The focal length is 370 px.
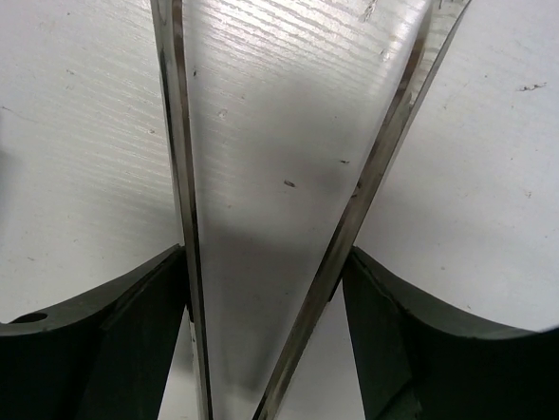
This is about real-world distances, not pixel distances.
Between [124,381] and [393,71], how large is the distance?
123 millimetres

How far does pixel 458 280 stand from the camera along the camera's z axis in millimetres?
155

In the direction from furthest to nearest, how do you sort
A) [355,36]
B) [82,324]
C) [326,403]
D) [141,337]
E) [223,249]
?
1. [326,403]
2. [223,249]
3. [355,36]
4. [141,337]
5. [82,324]

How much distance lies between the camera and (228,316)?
0.526 feet

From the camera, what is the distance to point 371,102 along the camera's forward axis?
0.427ft

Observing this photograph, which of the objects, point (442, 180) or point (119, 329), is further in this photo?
point (442, 180)

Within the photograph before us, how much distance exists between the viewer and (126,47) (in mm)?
124

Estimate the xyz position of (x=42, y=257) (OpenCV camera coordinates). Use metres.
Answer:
(-0.097, 0.020, 0.151)

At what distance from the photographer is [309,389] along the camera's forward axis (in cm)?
17.5

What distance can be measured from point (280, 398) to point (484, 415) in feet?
0.462

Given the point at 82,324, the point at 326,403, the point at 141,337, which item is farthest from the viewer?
the point at 326,403

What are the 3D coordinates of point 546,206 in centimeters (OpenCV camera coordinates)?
(10.5, -0.1, 14.4)

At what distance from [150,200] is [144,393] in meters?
0.069

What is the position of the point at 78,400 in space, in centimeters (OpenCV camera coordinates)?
(-3.7, 3.5, 6.9)

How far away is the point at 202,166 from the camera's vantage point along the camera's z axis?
0.138 m

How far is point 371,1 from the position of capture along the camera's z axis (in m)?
0.120

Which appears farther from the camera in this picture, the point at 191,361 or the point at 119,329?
the point at 191,361

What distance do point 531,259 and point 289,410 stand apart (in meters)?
0.128

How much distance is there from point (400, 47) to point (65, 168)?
0.128 meters

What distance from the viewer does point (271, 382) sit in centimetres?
17.3

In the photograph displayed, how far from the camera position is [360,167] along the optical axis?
13.8cm

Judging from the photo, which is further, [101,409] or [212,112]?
[212,112]
